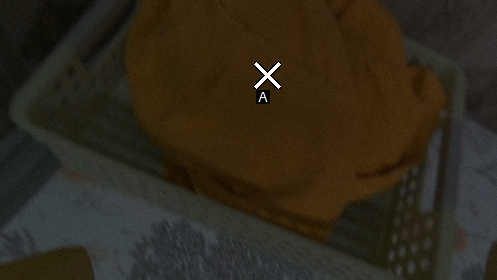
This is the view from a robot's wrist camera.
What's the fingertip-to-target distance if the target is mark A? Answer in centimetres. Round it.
It measures 20 cm.
